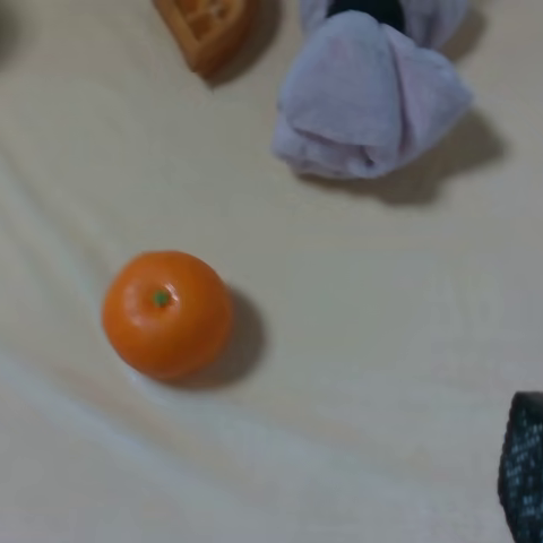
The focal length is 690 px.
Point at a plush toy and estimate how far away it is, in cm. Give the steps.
Pixel: (370, 96)
Edges: (282, 89), (467, 89)
Size in pixels = 467 − 282 = 185 px
Physical size ≈ 11.5 cm
Depth = focal length × physical size / size in pixels = 690 × 11.5 / 185 = 42.9 cm
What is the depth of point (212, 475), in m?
0.40
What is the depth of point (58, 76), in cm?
52.1
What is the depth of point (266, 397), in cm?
41.3
